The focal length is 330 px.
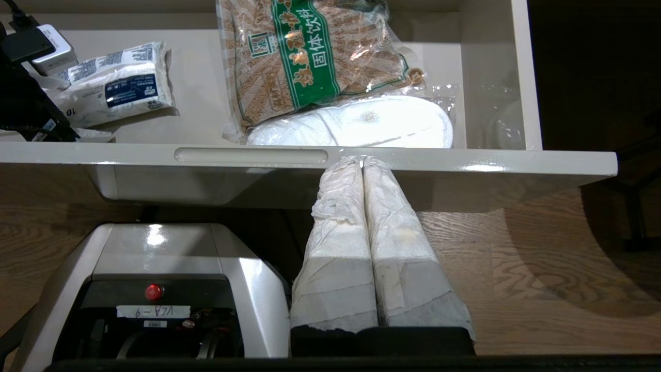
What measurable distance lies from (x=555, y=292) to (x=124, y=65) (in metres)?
0.884

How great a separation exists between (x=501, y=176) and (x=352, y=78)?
0.699 ft

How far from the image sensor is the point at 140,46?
44.5cm

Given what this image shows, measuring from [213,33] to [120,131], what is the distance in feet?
0.594

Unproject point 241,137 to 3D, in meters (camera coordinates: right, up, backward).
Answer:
(-0.120, 0.063, -0.415)

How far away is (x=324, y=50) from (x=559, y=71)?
31.26 inches

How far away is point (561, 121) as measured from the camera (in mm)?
847

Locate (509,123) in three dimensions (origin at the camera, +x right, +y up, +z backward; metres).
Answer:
(0.150, 0.057, -0.293)

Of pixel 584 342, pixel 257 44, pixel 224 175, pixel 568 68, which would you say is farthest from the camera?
pixel 568 68

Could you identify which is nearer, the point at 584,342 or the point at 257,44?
the point at 257,44

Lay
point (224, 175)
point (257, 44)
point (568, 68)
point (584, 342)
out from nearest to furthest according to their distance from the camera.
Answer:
point (224, 175) < point (257, 44) < point (584, 342) < point (568, 68)

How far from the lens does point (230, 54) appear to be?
0.389 meters

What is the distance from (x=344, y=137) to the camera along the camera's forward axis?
14.67 inches

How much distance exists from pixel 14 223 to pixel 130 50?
68.9 centimetres

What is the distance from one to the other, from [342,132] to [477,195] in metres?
0.156

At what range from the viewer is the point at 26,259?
791 mm

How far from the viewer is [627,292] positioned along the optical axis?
71.0cm

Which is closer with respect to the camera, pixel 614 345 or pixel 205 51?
pixel 205 51

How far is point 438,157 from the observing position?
253 mm

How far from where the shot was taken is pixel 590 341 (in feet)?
2.264

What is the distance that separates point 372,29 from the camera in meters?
0.387

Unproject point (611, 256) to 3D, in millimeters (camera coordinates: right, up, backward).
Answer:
(591, -147, -728)

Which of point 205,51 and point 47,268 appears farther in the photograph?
point 47,268
